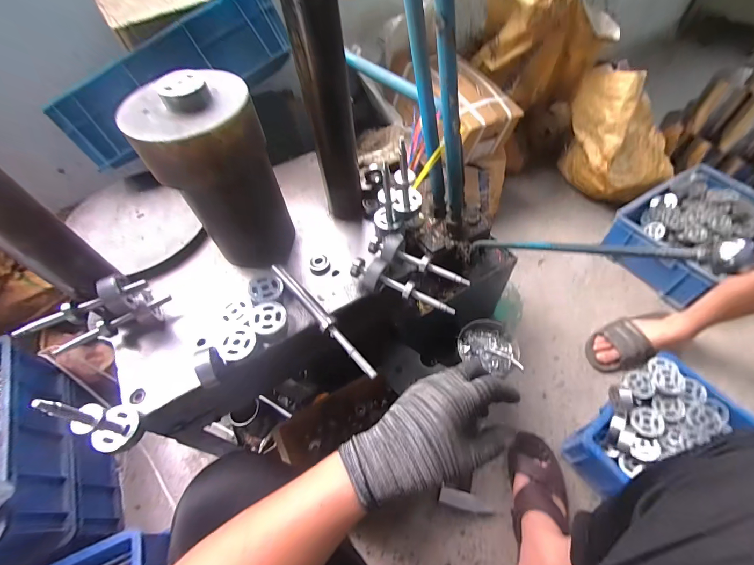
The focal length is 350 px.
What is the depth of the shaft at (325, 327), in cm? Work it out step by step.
Opposite edges: (273, 265), (376, 376)
Real span ≈ 22.2 cm
Apparent span = √((376 − 273)² + (376 − 265)²) = 151 px
Depth = focal length × real span ÷ apparent span = 350 × 22.2 ÷ 151 = 51.5 cm
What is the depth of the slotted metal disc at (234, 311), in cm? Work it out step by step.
Opposite edges: (221, 309), (251, 309)
Real span ≈ 4.5 cm
Apparent span = 251 − 221 = 30 px
Depth = focal length × real span ÷ apparent span = 350 × 4.5 ÷ 30 = 52.5 cm
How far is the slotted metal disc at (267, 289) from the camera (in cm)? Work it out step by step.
Opposite edges: (248, 289), (283, 289)
Real span ≈ 5.4 cm
Apparent span = 283 − 248 = 35 px
Depth = focal length × real span ÷ apparent span = 350 × 5.4 ÷ 35 = 54.0 cm
